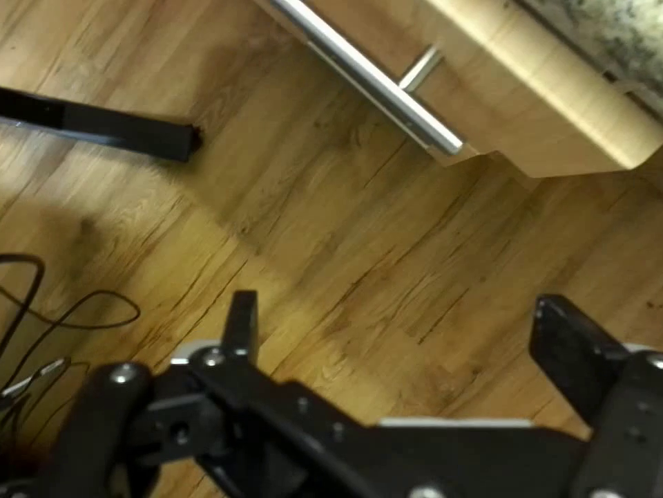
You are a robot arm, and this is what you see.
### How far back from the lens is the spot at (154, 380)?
Close to 11.1 centimetres.

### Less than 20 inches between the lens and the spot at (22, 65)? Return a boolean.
False

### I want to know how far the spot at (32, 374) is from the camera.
Roughly 109.5 centimetres from the viewpoint.

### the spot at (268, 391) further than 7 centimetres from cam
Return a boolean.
True

